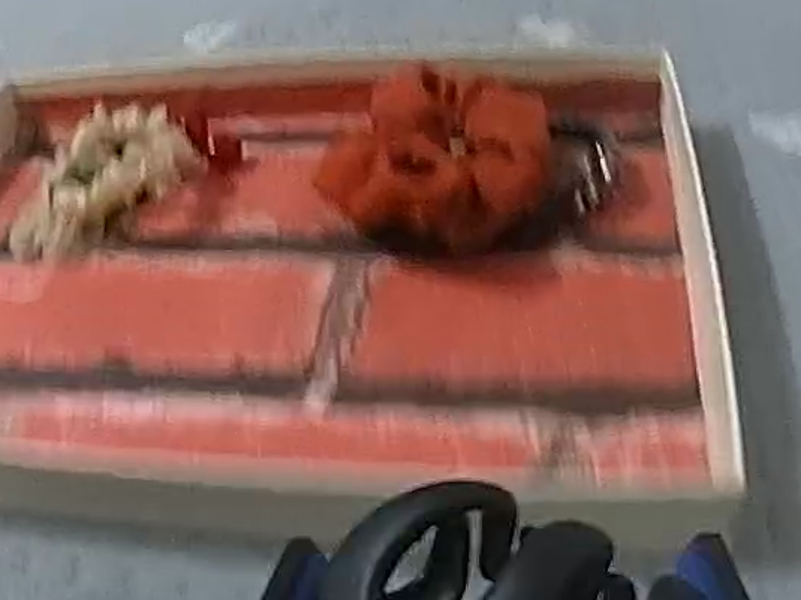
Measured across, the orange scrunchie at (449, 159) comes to 7.7 cm.
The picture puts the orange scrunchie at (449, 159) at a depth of 32.1 cm.
